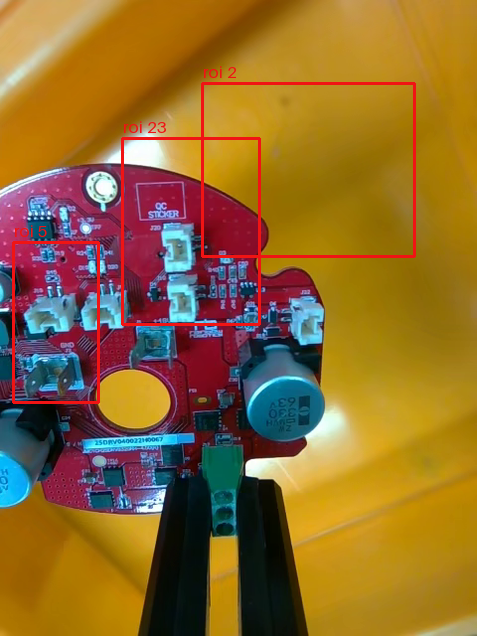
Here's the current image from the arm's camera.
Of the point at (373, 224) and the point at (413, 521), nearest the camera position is the point at (373, 224).
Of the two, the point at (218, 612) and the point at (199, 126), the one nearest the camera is the point at (199, 126).
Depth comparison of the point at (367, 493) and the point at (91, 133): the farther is the point at (367, 493).
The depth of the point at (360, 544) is 9.8 inches.
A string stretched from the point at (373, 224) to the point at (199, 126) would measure 3.5 inches.
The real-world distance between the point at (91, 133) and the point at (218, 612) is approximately 11.8 inches.
